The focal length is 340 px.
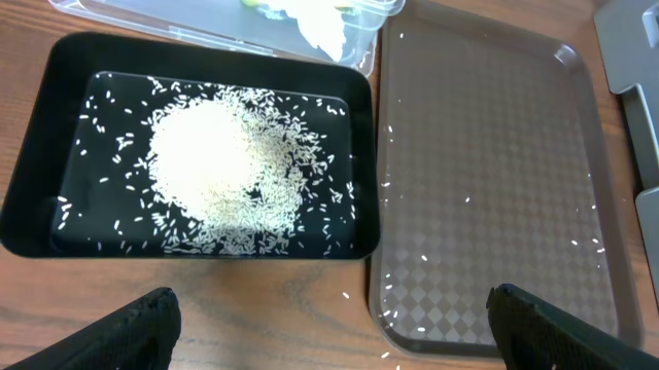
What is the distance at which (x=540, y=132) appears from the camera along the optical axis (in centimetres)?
41.2

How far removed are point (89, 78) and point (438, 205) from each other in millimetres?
354

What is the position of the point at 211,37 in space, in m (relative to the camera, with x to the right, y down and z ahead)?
(-0.123, -0.152, 0.339)

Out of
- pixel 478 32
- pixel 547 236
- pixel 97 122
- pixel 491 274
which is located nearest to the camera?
pixel 97 122

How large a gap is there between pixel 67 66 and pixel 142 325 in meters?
0.299

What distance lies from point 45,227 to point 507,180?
43.8 cm

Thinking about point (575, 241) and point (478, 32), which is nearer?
point (575, 241)

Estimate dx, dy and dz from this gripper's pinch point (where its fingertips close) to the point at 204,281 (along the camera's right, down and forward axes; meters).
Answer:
(-0.105, 0.045, 0.181)

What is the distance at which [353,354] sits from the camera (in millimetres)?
286

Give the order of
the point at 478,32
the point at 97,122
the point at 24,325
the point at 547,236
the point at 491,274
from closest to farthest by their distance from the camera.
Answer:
the point at 24,325 → the point at 97,122 → the point at 491,274 → the point at 547,236 → the point at 478,32

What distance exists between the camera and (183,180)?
29.3cm

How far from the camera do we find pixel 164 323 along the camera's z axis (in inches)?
3.50

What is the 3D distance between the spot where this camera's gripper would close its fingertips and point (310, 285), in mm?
208

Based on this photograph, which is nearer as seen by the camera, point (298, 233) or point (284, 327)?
point (284, 327)

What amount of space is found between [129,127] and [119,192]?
0.060 meters

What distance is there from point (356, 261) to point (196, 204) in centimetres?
15.3

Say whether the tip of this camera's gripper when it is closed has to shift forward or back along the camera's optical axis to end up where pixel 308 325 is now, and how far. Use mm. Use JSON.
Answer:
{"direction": "forward", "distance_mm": 189}

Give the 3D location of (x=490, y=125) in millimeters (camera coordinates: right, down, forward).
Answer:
(189, -71, 396)

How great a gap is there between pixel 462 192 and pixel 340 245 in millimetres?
148

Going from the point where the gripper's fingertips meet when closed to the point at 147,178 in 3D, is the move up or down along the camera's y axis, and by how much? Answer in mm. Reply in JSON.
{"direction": "up", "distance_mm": 40}

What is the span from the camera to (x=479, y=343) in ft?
1.016

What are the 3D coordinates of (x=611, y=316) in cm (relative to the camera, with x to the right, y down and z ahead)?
(29.7, 13.9, 35.2)

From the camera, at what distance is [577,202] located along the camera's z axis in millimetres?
391

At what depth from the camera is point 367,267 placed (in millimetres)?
311

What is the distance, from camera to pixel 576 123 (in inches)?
17.01

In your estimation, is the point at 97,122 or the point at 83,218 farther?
the point at 97,122

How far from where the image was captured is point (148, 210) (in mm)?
280
